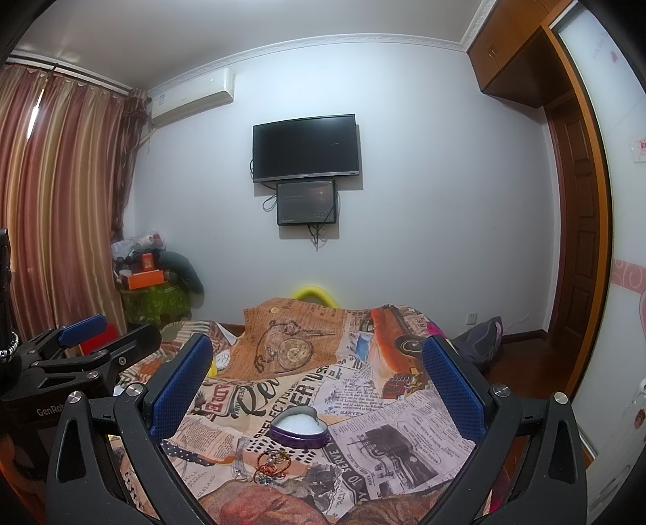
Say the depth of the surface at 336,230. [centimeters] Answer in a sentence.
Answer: The estimated depth of the surface at 336,230 from the camera is 167.3cm.
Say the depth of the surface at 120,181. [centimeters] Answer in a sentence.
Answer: The estimated depth of the surface at 120,181 from the camera is 167.0cm.
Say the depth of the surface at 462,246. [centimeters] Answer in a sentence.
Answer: The estimated depth of the surface at 462,246 from the camera is 154.1cm.
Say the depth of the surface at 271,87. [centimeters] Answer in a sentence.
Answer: The estimated depth of the surface at 271,87 from the camera is 156.1cm.
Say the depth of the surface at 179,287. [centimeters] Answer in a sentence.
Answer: The estimated depth of the surface at 179,287 from the camera is 177.4cm.
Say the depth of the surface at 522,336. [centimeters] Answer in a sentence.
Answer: The estimated depth of the surface at 522,336 from the camera is 153.2cm.
